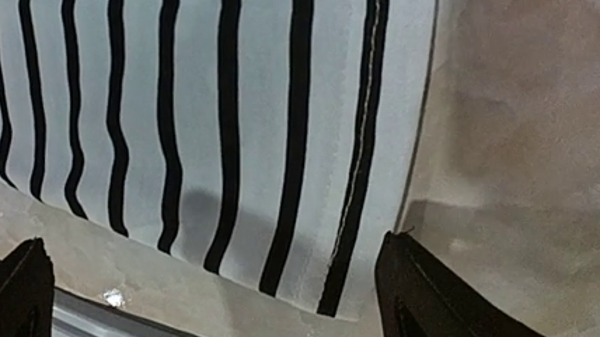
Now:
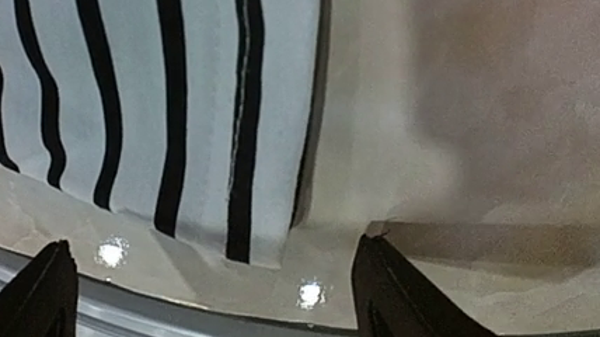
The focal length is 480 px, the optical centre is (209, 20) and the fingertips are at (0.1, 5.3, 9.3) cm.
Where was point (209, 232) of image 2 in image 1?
[307, 292]
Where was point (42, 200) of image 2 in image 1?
[140, 259]
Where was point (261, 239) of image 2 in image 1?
[349, 298]
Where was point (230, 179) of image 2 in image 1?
[334, 249]
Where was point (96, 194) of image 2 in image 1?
[206, 260]
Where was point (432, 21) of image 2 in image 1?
[489, 143]
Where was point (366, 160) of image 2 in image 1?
[432, 240]
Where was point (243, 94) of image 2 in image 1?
[352, 188]
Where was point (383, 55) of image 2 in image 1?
[453, 165]
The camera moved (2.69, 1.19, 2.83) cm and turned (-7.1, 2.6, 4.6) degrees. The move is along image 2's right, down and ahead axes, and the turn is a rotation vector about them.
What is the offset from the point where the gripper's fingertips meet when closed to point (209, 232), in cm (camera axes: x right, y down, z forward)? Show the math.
In image 1: (307, 292)
Lens distortion: too large to triangulate
Depth by eye ≈ 10.9 cm
Right of the camera ≈ 0.0 cm
Down from the camera ≈ 5.2 cm
From the fingertips = (right, down, depth) − fingertips = (0.0, 5.2, 10.9) − (0.1, 5.3, 9.3) = (-0.1, -0.1, 1.6) cm
Would the fingertips close on that exact spot? maybe
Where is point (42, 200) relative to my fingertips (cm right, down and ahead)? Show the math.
In image 1: (140, 259)
Lens distortion: too large to triangulate
Depth by eye ≈ 13.7 cm
Right of the camera ≈ -5.2 cm
Down from the camera ≈ 5.6 cm
From the fingertips = (right, down, depth) − fingertips = (-5.2, 5.6, 13.7) − (0.1, 5.3, 9.3) = (-5.3, 0.3, 4.4) cm
Would the fingertips close on that exact spot? no
